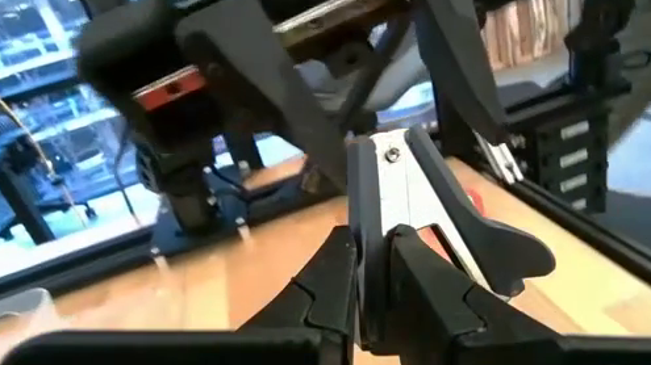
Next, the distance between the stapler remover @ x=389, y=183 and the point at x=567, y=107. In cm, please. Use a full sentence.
The 3D distance between the stapler remover @ x=389, y=183 and the point at x=567, y=107 comes to 58.3 centimetres.
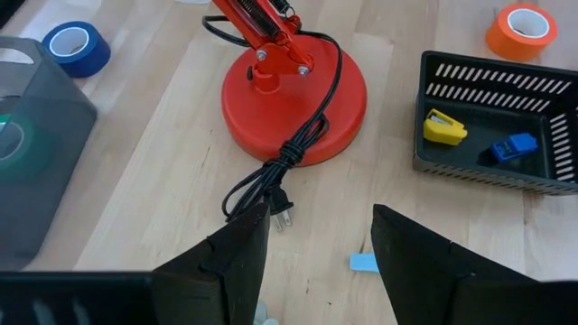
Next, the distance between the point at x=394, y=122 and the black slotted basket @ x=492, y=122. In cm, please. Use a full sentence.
The 3D distance between the point at x=394, y=122 and the black slotted basket @ x=492, y=122 comes to 10.0 centimetres.
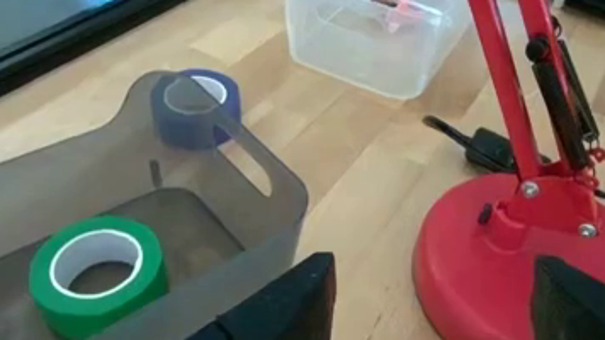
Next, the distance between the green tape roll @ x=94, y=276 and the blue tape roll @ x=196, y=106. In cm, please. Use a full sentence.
The 3D distance between the green tape roll @ x=94, y=276 and the blue tape roll @ x=196, y=106 comes to 10.4 centimetres.
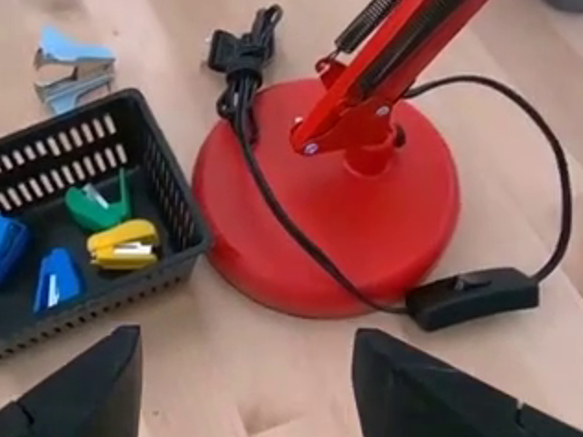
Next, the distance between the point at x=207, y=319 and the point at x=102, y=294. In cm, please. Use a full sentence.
The 3D distance between the point at x=207, y=319 and the point at x=102, y=294 comes to 6.5 centimetres.
